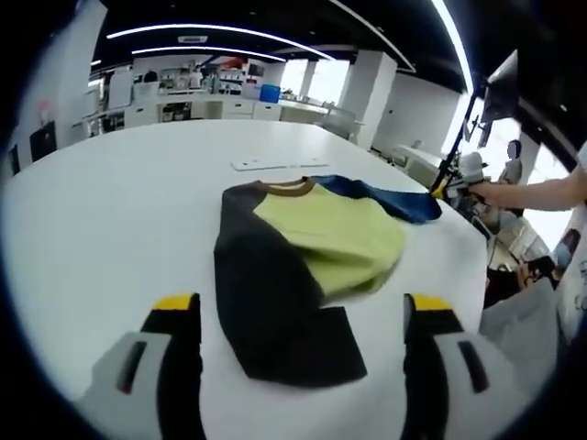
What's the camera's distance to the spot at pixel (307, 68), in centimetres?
525.4 centimetres
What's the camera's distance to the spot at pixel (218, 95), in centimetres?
217.8 centimetres
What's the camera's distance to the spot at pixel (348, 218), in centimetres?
34.5 centimetres
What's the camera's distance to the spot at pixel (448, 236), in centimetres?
43.2 centimetres
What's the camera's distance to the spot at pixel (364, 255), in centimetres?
22.9 centimetres
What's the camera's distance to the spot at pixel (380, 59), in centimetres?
290.8 centimetres
